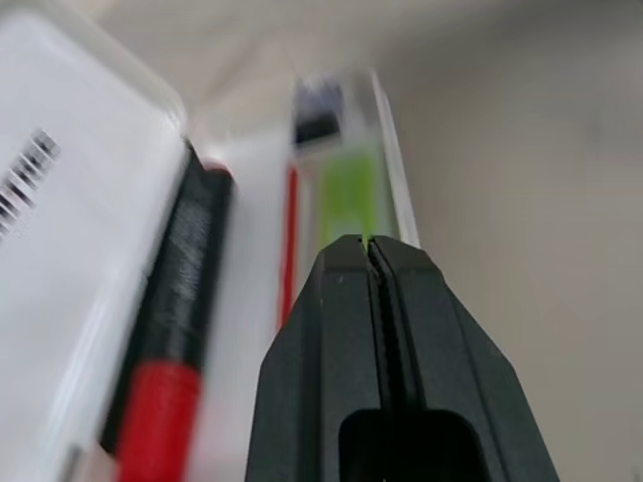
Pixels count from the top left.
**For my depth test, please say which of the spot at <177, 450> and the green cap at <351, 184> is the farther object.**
the green cap at <351, 184>

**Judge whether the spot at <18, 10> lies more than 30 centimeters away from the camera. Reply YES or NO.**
NO

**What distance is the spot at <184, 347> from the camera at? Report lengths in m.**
0.151 meters

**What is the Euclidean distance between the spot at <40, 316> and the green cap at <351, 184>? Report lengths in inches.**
4.2 inches

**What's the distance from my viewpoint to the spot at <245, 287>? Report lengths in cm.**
18.5 centimeters

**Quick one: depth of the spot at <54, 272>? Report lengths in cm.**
16.2 centimeters

